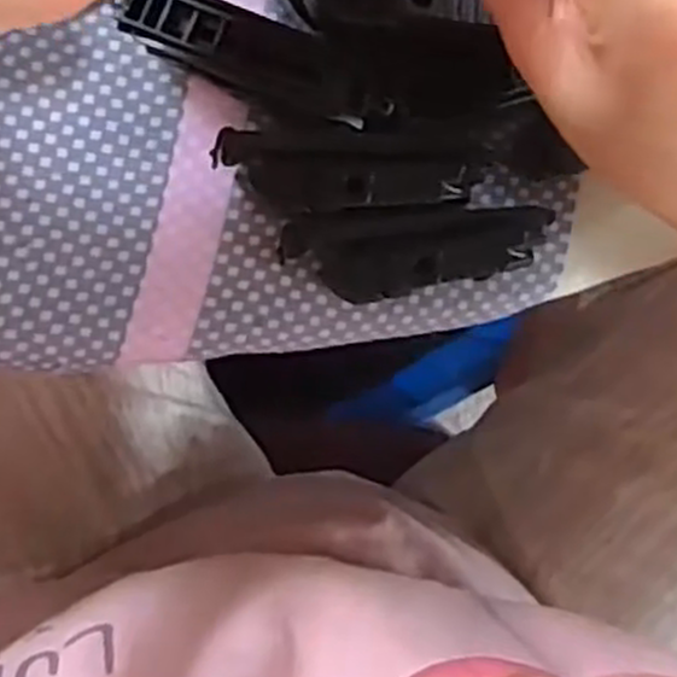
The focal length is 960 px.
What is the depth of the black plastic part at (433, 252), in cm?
28.5
